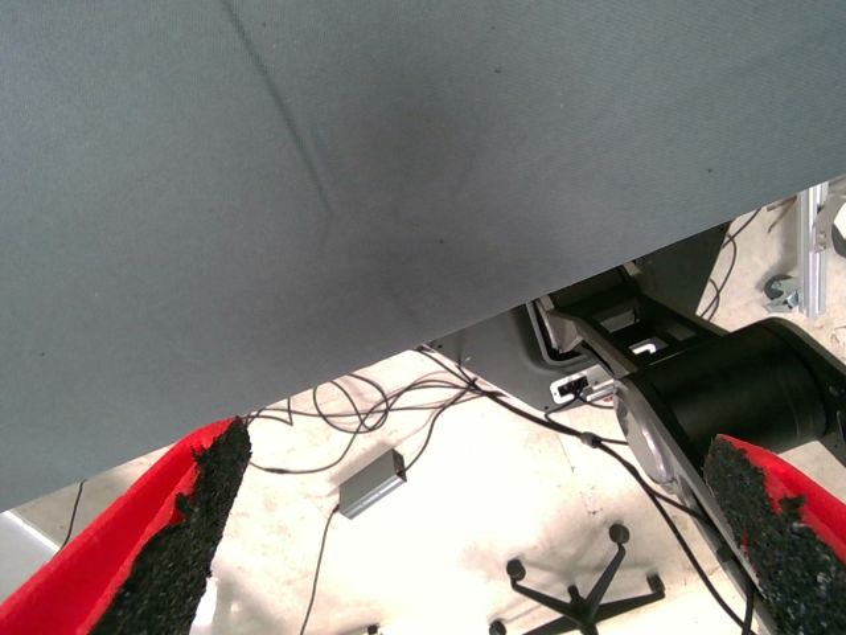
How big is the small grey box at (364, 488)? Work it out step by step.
Physical size ~ 23.6 cm
Edges: (339, 506), (404, 460)
Size in the image = sqrt((404 - 339)**2 + (506 - 460)**2) = 80 px
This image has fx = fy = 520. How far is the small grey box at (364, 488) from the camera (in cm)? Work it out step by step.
Distance from the camera = focal length * physical size / size in the image = 520 * 23.6 / 80 = 153.4 cm
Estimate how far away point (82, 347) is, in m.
0.196
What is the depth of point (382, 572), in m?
1.739
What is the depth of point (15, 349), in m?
0.193
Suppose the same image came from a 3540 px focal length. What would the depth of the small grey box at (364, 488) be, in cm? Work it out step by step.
Distance from the camera = focal length * physical size / size in the image = 3540 * 23.6 / 80 = 1044.3 cm
